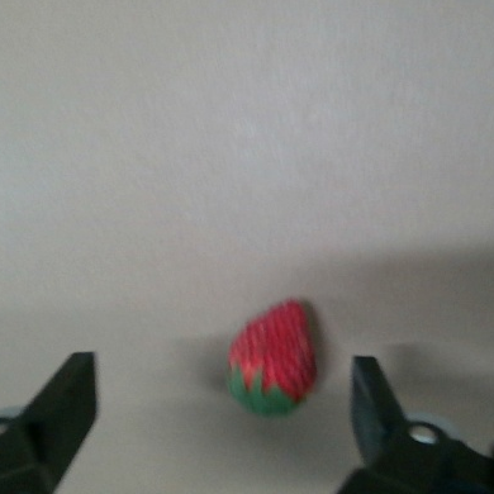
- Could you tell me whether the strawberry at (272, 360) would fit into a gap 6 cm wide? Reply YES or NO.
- YES
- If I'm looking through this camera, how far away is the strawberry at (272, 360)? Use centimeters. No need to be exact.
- 17 cm
